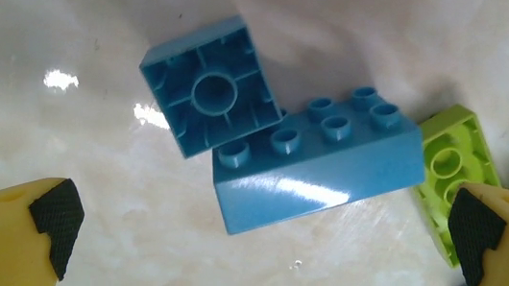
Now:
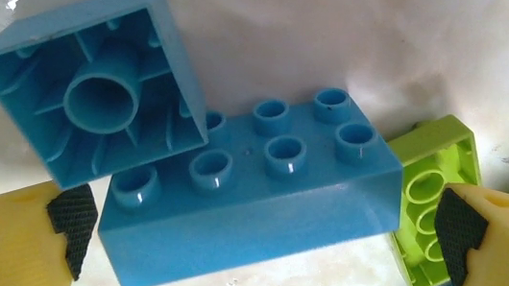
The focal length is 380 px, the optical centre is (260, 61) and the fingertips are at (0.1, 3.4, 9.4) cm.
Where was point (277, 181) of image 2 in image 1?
[331, 145]
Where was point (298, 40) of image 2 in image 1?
[336, 53]
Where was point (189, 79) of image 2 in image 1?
[267, 78]
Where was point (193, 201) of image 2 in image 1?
[274, 161]
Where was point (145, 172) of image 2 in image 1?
[240, 143]
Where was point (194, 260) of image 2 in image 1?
[277, 206]
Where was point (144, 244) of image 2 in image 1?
[242, 194]
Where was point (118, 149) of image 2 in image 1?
[220, 130]
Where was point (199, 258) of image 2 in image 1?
[280, 205]
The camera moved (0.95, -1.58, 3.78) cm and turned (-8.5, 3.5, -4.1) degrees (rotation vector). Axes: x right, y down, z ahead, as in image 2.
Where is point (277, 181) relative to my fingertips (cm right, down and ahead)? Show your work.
Same point in image 1: (331, 145)
Lens distortion: small
Corrected for the turn = (331, 145) rotated by (8.5, -3.5, 4.1) degrees = (302, 91)
Disparity in y = 91 - 181 = -90 px
Pixels from centre = 91 - 61 = 30 px
Depth = (focal length * move down - pixels from centre * move ahead) / disparity = (380 * (-1.58) - 30 * 3.78) / (-90) = (-600.4 - 113.4) / (-90) = -713.8 / (-90) = 7.9 cm
Right of the camera = (x - centre x) * depth / focal length = (277 - 260) * 7.9 / 380 = 0.4 cm
Down from the camera = (y - centre y) * depth / focal length = (181 - 61) * 7.9 / 380 = 2.5 cm
From the fingertips = (right, down, depth) - fingertips = (0.4, 2.5, 7.9) - (0.1, 3.4, 9.4) = (0.3, -0.9, -1.5) cm
If I closed now, would that point be between the fingertips? maybe
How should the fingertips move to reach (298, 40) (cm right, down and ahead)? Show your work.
Same point in image 1: (336, 53)
Lens distortion: small
Corrected for the turn = (336, 53) rotated by (8.5, -3.5, 4.1) degrees = (315, 1)
Disparity in y = 1 - 40 = -39 px
Pixels from centre = 1 - 61 = -60 px
Depth = (focal length * move down - pixels from centre * move ahead) / disparity = (380 * (-1.58) - (-60) * 3.78) / (-39) = (-600.4 - (-226.8)) / (-39) = -373.6 / (-39) = 9.6 cm
Right of the camera = (x - centre x) * depth / focal length = (298 - 260) * 9.6 / 380 = 1.0 cm
Down from the camera = (y - centre y) * depth / focal length = (40 - 61) * 9.6 / 380 = -0.5 cm
From the fingertips = (right, down, depth) - fingertips = (1.0, -0.5, 9.6) - (0.1, 3.4, 9.4) = (0.9, -3.9, 0.2) cm
If I closed now, would that point be between the fingertips? no
